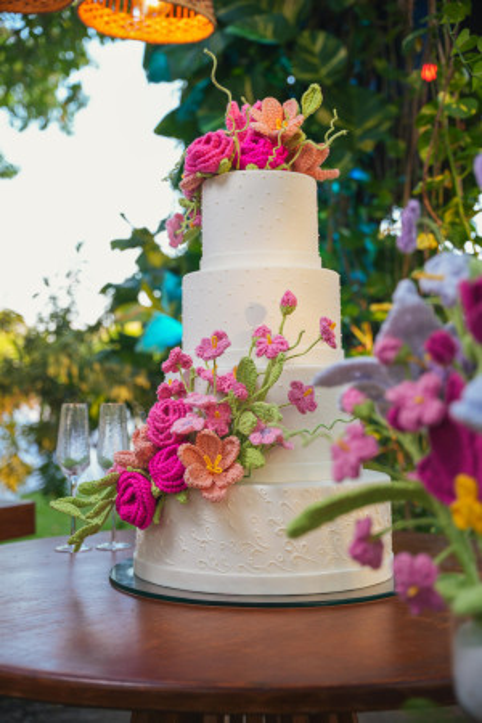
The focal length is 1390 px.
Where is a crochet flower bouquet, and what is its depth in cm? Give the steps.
Location: (203, 429)
Endpoints: (71, 542), (328, 320)
Span in the image = √((328 - 71)² + (542 - 320)²) = 340 px
Real span ≈ 45.0 cm
Distance = focal length · real span / span in the image = 1390 · 45.0 / 340 = 184.0 cm
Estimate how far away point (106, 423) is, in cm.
218.0
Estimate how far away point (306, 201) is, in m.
2.00
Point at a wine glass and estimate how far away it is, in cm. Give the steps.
Location: (73, 453)
Endpoints: (71, 551), (74, 404)
Span in the image = √((74 - 71)² + (551 - 404)²) = 147 px
Real span ≈ 23.1 cm
Distance = focal length · real span / span in the image = 1390 · 23.1 / 147 = 218.4 cm
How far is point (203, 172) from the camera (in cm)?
198.5
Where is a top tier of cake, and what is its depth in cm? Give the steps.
Location: (259, 220)
Endpoints: (203, 222), (317, 219)
Span in the image = √((317 - 203)² + (222 - 219)²) = 114 px
Real span ≈ 16.2 cm
Distance = focal length · real span / span in the image = 1390 · 16.2 / 114 = 197.5 cm
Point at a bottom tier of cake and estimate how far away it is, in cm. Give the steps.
Location: (259, 542)
Endpoints: (137, 548), (388, 539)
Span in the image = √((388 - 137)² + (548 - 539)²) = 251 px
Real span ≈ 32.6 cm
Distance = focal length · real span / span in the image = 1390 · 32.6 / 251 = 180.5 cm
